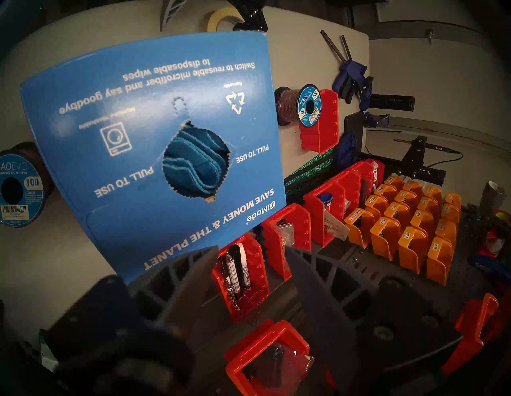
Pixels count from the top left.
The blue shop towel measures 2.1 in across.
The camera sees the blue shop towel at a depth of 5.9 in.
